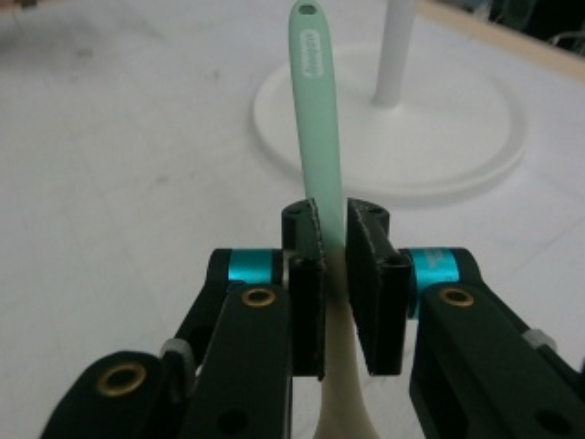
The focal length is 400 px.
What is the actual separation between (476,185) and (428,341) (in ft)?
0.670

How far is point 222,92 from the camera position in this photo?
1.141 feet

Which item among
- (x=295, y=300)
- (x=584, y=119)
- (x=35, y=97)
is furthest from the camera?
(x=35, y=97)

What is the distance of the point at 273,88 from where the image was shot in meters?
0.327

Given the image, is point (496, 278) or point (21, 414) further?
point (496, 278)

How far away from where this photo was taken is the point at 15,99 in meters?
0.353

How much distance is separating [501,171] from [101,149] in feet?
0.929

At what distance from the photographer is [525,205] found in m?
0.247

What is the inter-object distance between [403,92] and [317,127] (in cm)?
22.9

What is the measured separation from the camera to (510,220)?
9.40 inches

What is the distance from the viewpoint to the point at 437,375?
0.222ft

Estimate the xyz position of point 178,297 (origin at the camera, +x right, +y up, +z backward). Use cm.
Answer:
(-6.1, -4.1, -21.1)

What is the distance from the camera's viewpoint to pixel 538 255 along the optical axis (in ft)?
0.726

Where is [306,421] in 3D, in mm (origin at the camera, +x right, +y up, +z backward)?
(6, -86, -168)

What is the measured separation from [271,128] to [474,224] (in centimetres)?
15.1

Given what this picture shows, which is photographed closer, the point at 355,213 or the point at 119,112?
the point at 355,213

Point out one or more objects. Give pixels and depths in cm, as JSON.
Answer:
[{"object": "green spoon", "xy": [317, 117], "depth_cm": 12.0}]

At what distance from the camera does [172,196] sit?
26.2cm
